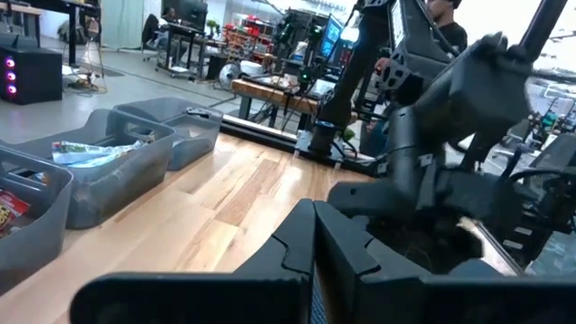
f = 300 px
Going by depth from the camera, is the spot at 457,73 the nearer one relative to the spot at 163,237? (yes/no) -> yes
Going by depth from the camera, is the spot at 348,193 the nearer one relative to the spot at 245,173? (yes/no) -> yes
How far apart, point to point, are the spot at 348,193 and the spot at 286,156? -> ~486mm
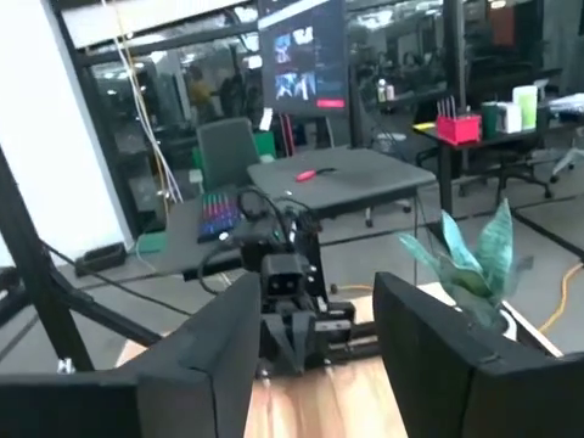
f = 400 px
Going by depth from the camera, is the spot at 389,347 the nearer one relative to the spot at 464,198? (yes/no) -> yes
Going by depth from the camera, is the spot at 386,84 the nearer one relative to the spot at 73,336? (yes/no) -> no
How far apart, point to point, are the spot at 386,84 and the spot at 247,83? -> ~1275mm
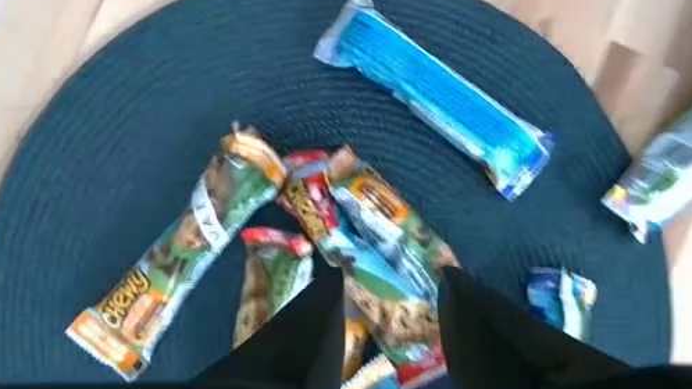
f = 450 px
Going by depth from the camera, is the spot at 224,373 the nearer one relative to the spot at 100,253? (yes/no) -> yes
How far apart, point to point, are the spot at 218,154 and the spot at 175,203? -> ~37mm
